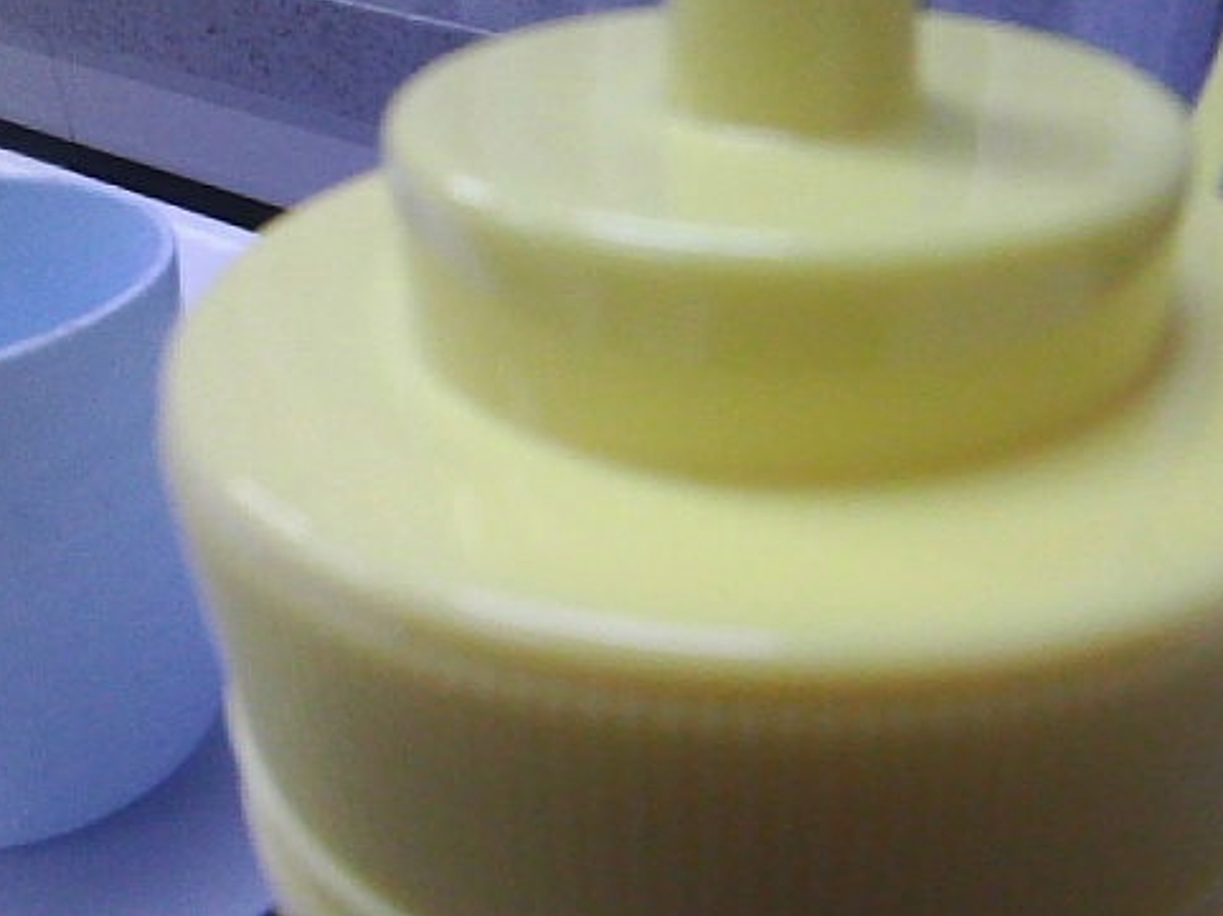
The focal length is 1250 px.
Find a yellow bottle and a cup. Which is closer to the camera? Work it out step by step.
Yellow bottle: at (787, 506), depth ~ 5.8 cm
Cup: at (95, 683), depth ~ 18.1 cm
Comparison: 5.8 < 18.1
Answer: yellow bottle
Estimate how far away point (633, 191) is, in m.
0.06
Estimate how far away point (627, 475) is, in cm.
6.0
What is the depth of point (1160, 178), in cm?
6.7
